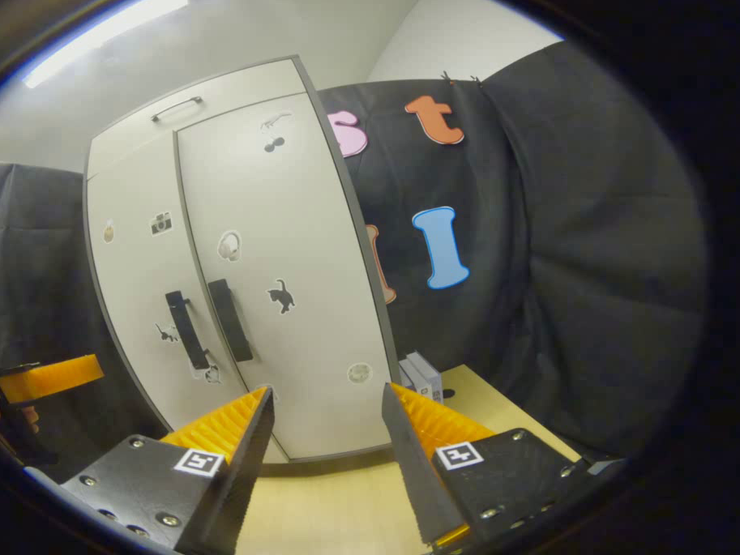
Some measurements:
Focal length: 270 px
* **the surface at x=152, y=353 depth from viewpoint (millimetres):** 335
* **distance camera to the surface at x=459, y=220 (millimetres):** 817
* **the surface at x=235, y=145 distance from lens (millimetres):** 335
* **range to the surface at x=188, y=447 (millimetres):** 60
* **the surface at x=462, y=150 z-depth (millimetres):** 781
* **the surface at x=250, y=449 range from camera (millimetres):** 75
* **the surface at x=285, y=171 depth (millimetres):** 354
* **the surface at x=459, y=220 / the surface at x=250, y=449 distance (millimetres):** 870
